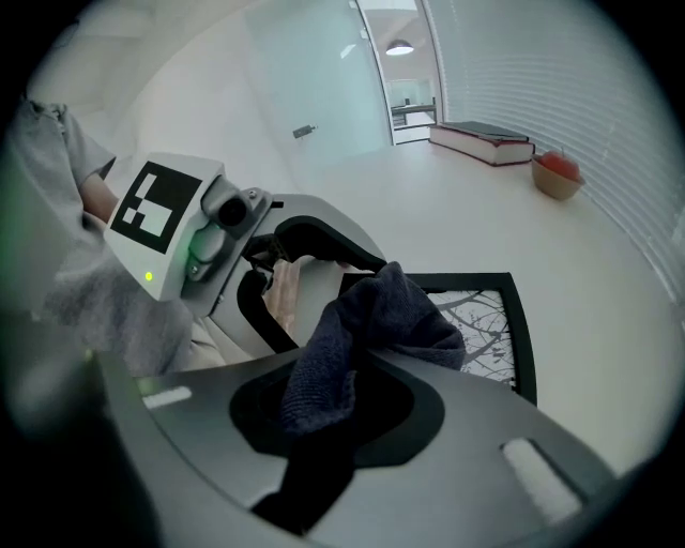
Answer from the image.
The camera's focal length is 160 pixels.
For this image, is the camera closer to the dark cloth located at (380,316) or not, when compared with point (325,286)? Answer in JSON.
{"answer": true}
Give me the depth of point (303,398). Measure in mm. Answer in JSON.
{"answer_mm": 65}
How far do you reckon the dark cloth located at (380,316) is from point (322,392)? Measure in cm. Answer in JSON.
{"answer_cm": 5.8}
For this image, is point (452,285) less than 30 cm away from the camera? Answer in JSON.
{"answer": true}
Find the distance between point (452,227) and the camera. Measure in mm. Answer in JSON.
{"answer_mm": 173}
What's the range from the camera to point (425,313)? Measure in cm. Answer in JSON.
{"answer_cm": 10.9}
